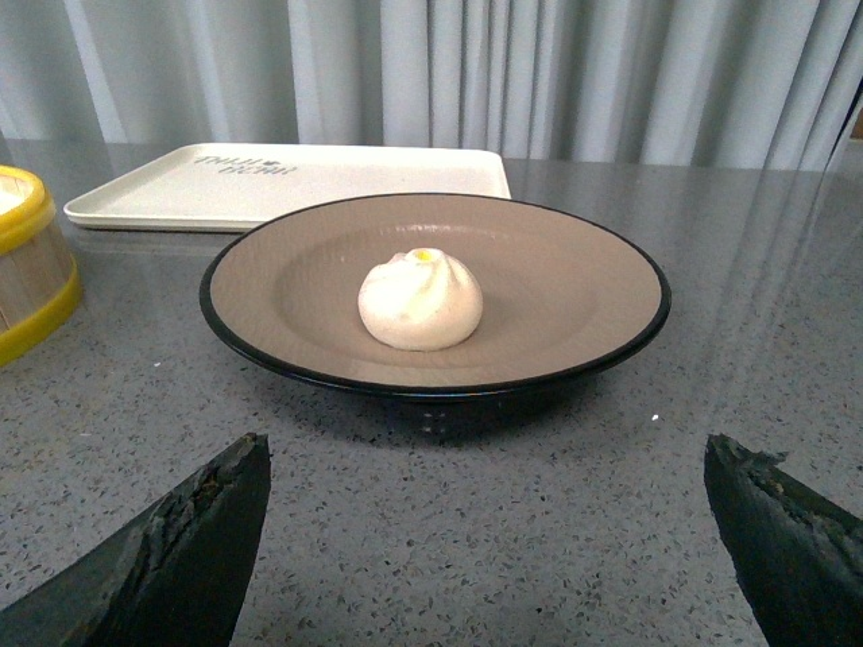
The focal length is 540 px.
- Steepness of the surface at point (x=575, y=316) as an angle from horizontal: 34 deg
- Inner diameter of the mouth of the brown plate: 20.0 cm
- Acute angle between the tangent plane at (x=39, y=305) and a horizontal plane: 87 deg
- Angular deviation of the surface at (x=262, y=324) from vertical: 67 deg
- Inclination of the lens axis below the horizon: 30 deg
